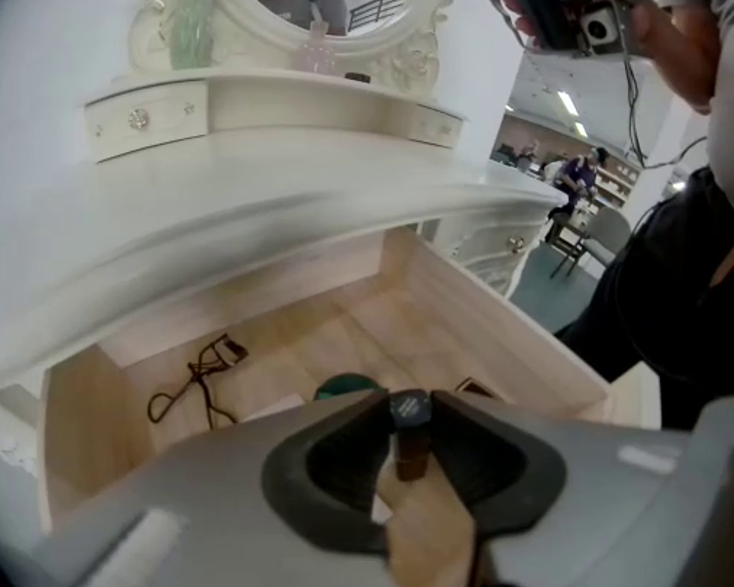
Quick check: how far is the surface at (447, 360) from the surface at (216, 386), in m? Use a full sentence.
The estimated distance from the surface at (216, 386) to the surface at (447, 360) is 0.203 m.

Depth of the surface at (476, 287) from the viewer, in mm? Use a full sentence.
Along the camera's viewing axis, the surface at (476, 287) is 171 mm out.

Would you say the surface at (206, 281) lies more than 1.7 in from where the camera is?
Yes

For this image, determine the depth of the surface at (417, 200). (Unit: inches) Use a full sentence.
The camera sees the surface at (417, 200) at a depth of 6.0 in.

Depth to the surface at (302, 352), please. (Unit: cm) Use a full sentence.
In this image, the depth of the surface at (302, 352) is roughly 19.1 cm.

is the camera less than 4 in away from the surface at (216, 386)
No

